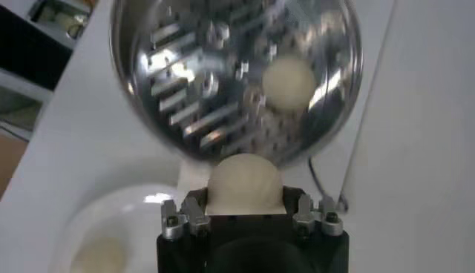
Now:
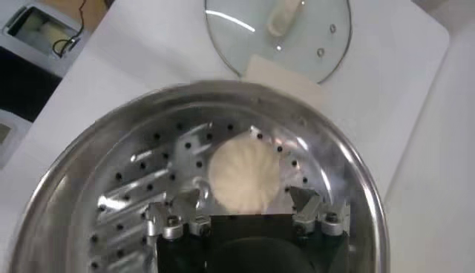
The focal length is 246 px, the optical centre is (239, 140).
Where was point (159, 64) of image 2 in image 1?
out of view
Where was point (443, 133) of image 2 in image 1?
[417, 25]
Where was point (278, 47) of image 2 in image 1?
out of view
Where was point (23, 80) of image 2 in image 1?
[50, 54]
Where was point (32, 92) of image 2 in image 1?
[58, 66]
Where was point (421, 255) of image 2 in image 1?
[412, 126]
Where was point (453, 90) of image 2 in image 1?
out of view
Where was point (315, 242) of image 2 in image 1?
on the gripper
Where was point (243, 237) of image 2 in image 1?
on the gripper
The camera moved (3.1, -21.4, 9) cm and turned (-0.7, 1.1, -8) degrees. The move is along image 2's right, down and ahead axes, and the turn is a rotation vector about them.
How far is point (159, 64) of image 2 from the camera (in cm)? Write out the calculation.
Match in image 1: out of view, so can't triangulate
Depth ≈ 39.0 cm
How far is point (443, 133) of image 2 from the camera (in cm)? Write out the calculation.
Match in image 1: (417, 25)
Lens distortion: small
Without the rotation = (417, 25) rotated by (0.7, -1.1, 8) degrees = (425, 48)
Parallax in y = 48 − 133 = -85 px
Pixels from centre = 48 − 140 = -92 px
Depth = (focal length × move down − pixels from centre × move ahead) / parallax = (246 × (-21.4) − (-92) × 9) / (-85) = (-5264.4 − (-828)) / (-85) = -4436.4 / (-85) = 52.2 cm
